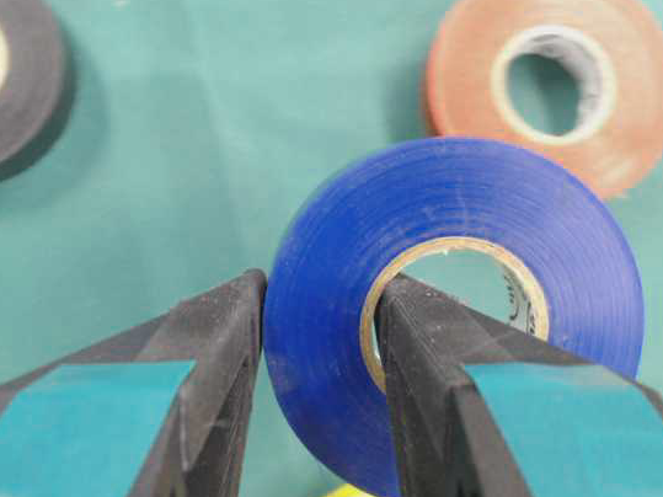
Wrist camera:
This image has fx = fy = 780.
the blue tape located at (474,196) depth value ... 0.134m
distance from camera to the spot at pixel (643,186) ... 0.257m
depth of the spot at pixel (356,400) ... 0.136m
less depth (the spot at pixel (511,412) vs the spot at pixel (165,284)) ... the spot at pixel (511,412)
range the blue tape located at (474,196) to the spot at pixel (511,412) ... 0.061m
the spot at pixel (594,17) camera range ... 0.240m
